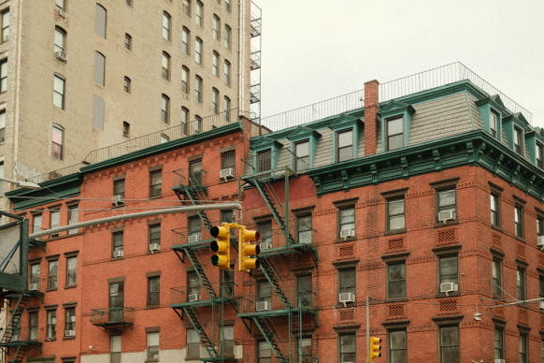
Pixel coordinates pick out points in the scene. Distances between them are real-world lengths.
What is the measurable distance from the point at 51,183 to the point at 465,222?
2952cm

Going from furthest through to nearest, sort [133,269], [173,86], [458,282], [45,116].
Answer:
[173,86] > [45,116] > [133,269] > [458,282]

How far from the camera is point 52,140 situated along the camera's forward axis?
5985 cm

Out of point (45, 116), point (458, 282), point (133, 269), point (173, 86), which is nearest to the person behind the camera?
point (458, 282)

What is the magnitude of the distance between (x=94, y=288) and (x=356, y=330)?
757 inches

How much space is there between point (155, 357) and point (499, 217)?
2122 centimetres

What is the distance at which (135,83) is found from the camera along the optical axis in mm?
67172

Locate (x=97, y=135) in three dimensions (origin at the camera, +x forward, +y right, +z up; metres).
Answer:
(63.22, -13.59, 3.61)

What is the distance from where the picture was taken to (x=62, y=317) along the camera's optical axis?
2068 inches

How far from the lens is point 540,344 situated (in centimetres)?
4227

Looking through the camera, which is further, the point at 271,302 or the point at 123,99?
the point at 123,99

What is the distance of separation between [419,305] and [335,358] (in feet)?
17.2

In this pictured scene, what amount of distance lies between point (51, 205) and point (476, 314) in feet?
100

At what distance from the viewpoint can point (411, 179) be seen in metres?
39.5

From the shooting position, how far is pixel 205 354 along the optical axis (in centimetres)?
4493

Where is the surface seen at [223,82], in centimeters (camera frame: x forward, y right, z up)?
(7775, -460, 943)

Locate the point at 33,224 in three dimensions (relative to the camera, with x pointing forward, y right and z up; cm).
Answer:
(5590, -1650, -294)

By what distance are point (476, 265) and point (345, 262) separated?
22.2 feet

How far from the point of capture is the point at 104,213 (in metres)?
51.8

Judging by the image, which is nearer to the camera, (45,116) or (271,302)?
(271,302)

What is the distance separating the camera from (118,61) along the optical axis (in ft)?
217

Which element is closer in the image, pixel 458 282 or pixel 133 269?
pixel 458 282

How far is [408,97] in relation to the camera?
1620 inches
